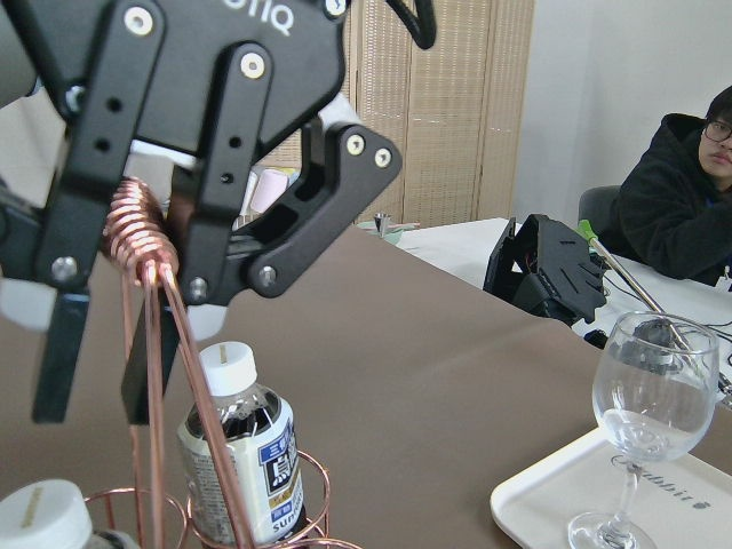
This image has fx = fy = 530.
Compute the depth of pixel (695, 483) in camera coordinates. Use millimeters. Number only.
502
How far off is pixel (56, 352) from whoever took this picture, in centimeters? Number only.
12.8
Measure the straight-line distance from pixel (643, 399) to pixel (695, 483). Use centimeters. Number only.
22.8
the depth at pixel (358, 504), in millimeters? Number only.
471
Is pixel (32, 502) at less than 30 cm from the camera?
Yep
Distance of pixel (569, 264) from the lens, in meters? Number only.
0.978
